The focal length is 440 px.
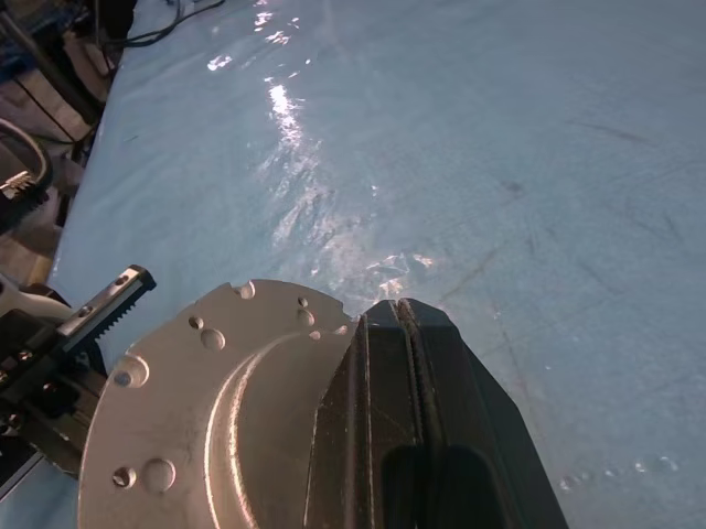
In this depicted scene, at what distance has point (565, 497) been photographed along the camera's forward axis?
14.4 centimetres

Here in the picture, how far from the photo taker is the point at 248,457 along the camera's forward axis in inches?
3.19

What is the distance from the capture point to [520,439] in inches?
2.49

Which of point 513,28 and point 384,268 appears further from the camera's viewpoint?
point 513,28

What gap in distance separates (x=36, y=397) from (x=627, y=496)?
0.207 metres

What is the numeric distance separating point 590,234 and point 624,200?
27 millimetres

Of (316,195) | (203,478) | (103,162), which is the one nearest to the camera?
(203,478)

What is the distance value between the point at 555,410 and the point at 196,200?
0.866 feet

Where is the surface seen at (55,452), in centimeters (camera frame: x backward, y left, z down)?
(-15.0, 9.9, 6.4)

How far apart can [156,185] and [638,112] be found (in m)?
0.333

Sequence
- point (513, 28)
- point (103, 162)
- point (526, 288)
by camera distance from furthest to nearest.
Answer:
point (103, 162), point (513, 28), point (526, 288)

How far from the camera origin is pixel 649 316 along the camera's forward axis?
172mm

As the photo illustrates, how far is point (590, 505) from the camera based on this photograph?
141mm

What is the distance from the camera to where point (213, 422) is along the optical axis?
8.9 cm

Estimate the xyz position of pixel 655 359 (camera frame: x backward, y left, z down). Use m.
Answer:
(-0.162, -0.115, 0.035)

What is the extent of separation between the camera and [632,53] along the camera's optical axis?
0.274m

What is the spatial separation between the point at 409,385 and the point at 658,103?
263mm

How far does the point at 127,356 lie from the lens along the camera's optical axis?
0.094m

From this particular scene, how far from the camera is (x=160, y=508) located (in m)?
0.079

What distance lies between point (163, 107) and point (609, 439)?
45.5 centimetres

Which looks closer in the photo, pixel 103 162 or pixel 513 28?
pixel 513 28

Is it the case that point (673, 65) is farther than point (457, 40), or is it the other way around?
point (457, 40)

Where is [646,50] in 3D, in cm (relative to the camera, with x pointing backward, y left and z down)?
(-27.2, -18.9, -13.5)
